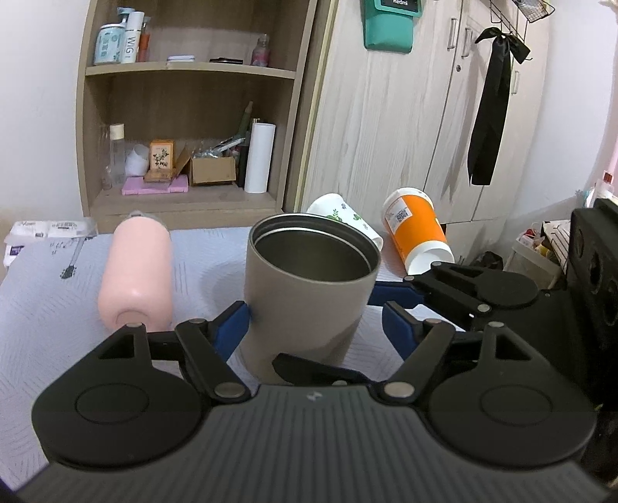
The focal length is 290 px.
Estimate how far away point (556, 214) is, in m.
0.977
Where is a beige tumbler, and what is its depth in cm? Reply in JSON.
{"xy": [312, 267], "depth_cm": 18.7}
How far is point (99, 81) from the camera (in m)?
0.456
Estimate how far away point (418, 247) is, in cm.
32.1
